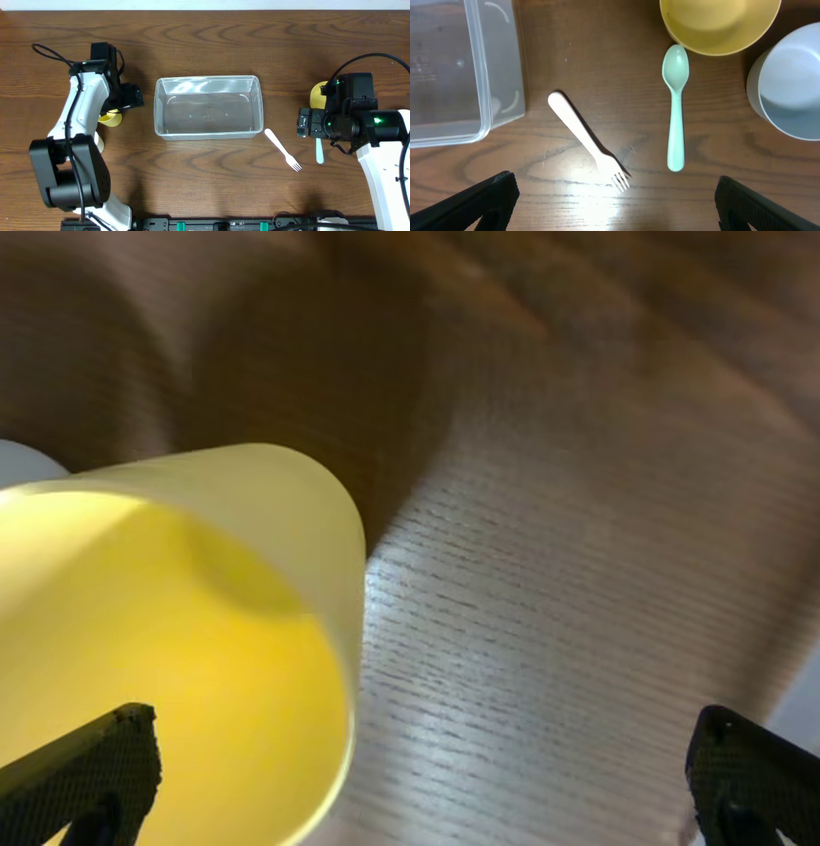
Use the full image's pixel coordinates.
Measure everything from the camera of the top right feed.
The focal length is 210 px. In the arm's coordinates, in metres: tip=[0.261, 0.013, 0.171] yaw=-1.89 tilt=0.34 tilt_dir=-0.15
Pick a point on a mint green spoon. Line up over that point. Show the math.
Mint green spoon: pixel (676, 106)
Spot straight below the gripper: (622, 128)
Gap right in the image ≈ 0.069 m
Gap up in the image ≈ 0.031 m
Image right, in the arm's axes = (cos(yaw), sin(yaw)) = (cos(-1.89), sin(-1.89)) = (-0.314, -0.949)
Image up, in the arm's axes = (-sin(yaw), cos(yaw)) = (0.949, -0.314)
Move = gap right × image right + gap up × image up = 0.069 × (-0.314, -0.949) + 0.031 × (0.949, -0.314) = (0.008, -0.075) m
New position = tip + move = (0.261, 0.013) + (0.008, -0.075) = (0.269, -0.062) m
Distance to move = √(0.008² + (-0.075)²) = 0.075 m
Lined up already (within 0.02 m)? 0.075 ≥ 0.02, so no
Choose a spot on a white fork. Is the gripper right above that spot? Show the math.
White fork: pixel (586, 137)
Spot straight below the gripper: (622, 128)
Gap right in the image ≈ -0.048 m
Gap up in the image ≈ -0.012 m
Image right, in the arm's axes = (cos(yaw), sin(yaw)) = (cos(-1.89), sin(-1.89)) = (-0.314, -0.949)
Image up, in the arm's axes = (-sin(yaw), cos(yaw)) = (0.949, -0.314)
Move = gap right × image right + gap up × image up = -0.048 × (-0.314, -0.949) + (-0.012) × (0.949, -0.314) = (0.004, 0.049) m
New position = tip + move = (0.261, 0.013) + (0.004, 0.049) = (0.265, 0.062) m
Distance to move = √(0.004² + 0.049²) = 0.049 m
Lined up (within 0.02 m)? 0.049 ≥ 0.02, so no
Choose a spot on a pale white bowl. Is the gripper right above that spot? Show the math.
Pale white bowl: pixel (788, 84)
Spot straight below the gripper: (622, 128)
Gap right in the image ≈ 0.206 m
Gap up in the image ≈ 0.060 m
Image right, in the arm's axes = (cos(yaw), sin(yaw)) = (cos(-1.89), sin(-1.89)) = (-0.314, -0.949)
Image up, in the arm's axes = (-sin(yaw), cos(yaw)) = (0.949, -0.314)
Move = gap right × image right + gap up × image up = 0.206 × (-0.314, -0.949) + 0.060 × (0.949, -0.314) = (-0.008, -0.214) m
New position = tip + move = (0.261, 0.013) + (-0.008, -0.214) = (0.253, -0.201) m
Distance to move = √((-0.008)² + (-0.214)²) = 0.214 m
Lined up (within 0.02 m)? 0.214 ≥ 0.02, so no
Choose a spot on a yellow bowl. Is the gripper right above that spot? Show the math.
Yellow bowl: pixel (717, 22)
Spot straight below the gripper: (622, 128)
Gap right in the image ≈ 0.116 m
Gap up in the image ≈ 0.134 m
Image right, in the arm's axes = (cos(yaw), sin(yaw)) = (cos(-1.89), sin(-1.89)) = (-0.314, -0.949)
Image up, in the arm's axes = (-sin(yaw), cos(yaw)) = (0.949, -0.314)
Move = gap right × image right + gap up × image up = 0.116 × (-0.314, -0.949) + 0.134 × (0.949, -0.314) = (0.091, -0.152) m
New position = tip + move = (0.261, 0.013) + (0.091, -0.152) = (0.352, -0.139) m
Distance to move = √(0.091² + (-0.152)²) = 0.177 m
Lined up (within 0.02 m)? 0.177 ≥ 0.02, so no
